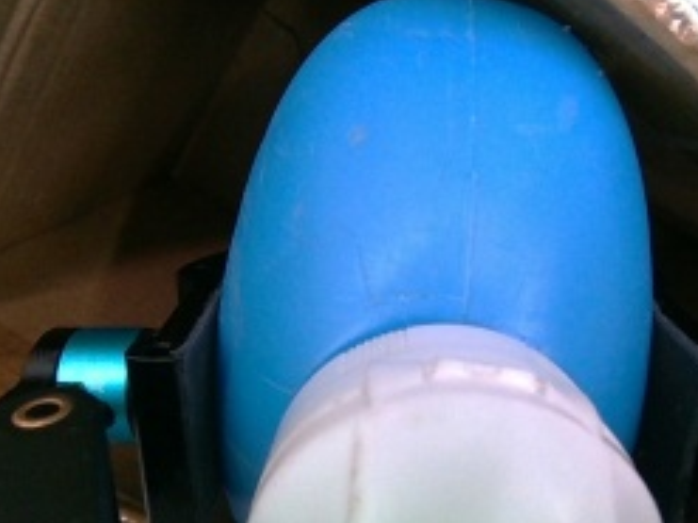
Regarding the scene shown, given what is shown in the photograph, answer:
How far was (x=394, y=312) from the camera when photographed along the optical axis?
0.243 feet

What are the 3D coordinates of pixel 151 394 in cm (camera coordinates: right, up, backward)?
(-2.5, -1.7, -7.7)

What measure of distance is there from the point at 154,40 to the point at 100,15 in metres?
0.03

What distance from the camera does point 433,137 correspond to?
0.08m

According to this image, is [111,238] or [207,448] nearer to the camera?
[207,448]

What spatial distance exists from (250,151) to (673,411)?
0.597 feet

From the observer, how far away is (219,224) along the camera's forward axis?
0.726ft

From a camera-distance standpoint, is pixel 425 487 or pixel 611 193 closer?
pixel 425 487

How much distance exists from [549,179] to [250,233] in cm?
4.2

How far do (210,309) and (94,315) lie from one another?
0.163 feet

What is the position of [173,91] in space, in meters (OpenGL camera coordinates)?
(-0.050, 0.049, -0.179)

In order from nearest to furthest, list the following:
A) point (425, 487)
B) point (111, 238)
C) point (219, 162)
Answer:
1. point (425, 487)
2. point (111, 238)
3. point (219, 162)

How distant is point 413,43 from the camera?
8.6 centimetres

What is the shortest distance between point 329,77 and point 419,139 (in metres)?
0.02

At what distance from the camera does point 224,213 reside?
23.5 cm

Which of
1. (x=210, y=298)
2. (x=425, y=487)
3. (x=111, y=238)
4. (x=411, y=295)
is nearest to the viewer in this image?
(x=425, y=487)

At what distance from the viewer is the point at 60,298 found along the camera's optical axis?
0.410 feet

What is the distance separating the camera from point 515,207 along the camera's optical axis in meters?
0.08

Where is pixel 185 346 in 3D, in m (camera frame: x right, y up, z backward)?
(-0.021, -0.011, -0.079)

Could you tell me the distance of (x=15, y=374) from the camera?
90 mm

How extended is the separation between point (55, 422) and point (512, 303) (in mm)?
54

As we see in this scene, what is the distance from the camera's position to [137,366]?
76 millimetres
